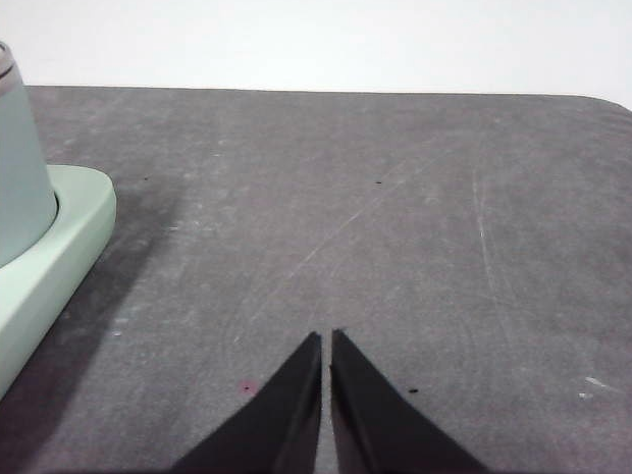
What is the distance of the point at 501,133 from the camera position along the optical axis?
1.857 feet

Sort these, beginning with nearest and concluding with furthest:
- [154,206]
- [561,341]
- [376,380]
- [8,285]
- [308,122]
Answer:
1. [376,380]
2. [8,285]
3. [561,341]
4. [154,206]
5. [308,122]

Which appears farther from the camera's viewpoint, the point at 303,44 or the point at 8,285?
the point at 303,44

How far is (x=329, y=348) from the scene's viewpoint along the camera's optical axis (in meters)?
0.275

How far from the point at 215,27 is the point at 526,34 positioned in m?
0.430

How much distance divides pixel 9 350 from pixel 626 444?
0.301 meters

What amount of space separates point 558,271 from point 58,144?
0.506 meters

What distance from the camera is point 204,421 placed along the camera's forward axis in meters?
0.233

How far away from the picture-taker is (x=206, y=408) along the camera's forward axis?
24.0 cm

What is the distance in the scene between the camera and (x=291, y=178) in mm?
454

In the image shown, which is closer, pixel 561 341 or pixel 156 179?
pixel 561 341

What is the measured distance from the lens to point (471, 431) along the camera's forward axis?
23.2 cm

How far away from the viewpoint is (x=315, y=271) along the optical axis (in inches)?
13.15

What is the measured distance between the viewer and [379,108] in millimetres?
633

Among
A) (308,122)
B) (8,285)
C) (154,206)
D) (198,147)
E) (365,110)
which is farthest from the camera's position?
(365,110)

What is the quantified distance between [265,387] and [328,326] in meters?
0.201

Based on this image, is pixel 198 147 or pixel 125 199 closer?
pixel 125 199

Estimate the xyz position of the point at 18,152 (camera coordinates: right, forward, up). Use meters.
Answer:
(-0.156, 0.245, 0.045)

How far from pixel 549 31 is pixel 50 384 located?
702 millimetres

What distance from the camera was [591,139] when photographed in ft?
1.820

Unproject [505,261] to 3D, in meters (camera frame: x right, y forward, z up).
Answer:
(0.144, 0.349, -0.019)

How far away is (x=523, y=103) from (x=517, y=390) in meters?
0.525

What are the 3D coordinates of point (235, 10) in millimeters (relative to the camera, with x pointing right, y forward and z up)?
(-109, 631, 308)
